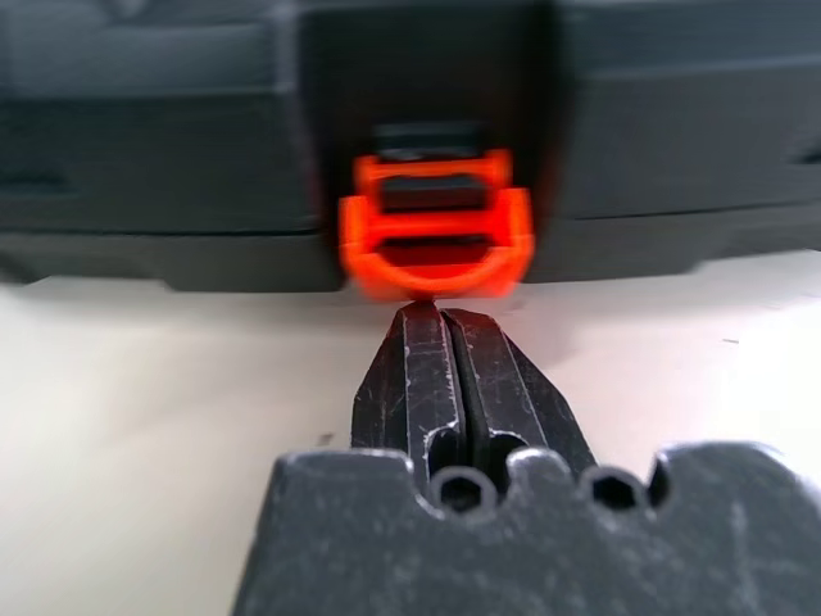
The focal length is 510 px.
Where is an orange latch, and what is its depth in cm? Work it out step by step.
Position in the image: (417, 250)
Opposite edges: (433, 160), (438, 296)
Span in pixels = √((438 − 433)² + (296 − 160)²) = 136 px
Physical span ≈ 2.2 cm
Depth = focal length × physical span / span in pixels = 510 × 2.2 / 136 = 8.2 cm
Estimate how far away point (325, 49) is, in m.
0.069
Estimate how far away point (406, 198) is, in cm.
8.1
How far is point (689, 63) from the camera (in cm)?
6.4
